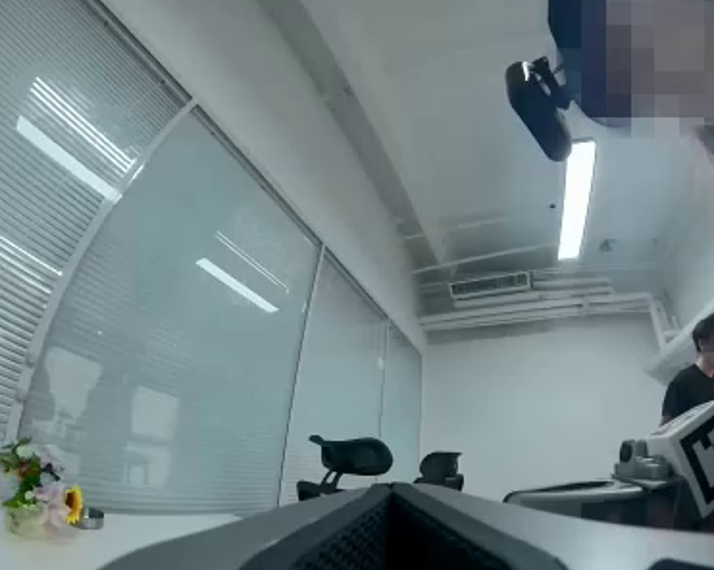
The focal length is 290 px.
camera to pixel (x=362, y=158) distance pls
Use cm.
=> 270.7 centimetres
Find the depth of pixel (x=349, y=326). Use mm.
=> 2062 millimetres
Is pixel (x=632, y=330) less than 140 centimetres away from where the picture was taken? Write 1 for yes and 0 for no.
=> 0
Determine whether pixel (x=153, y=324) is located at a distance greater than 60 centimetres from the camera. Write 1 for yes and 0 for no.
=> 1
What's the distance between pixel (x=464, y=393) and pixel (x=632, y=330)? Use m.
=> 2.294 metres
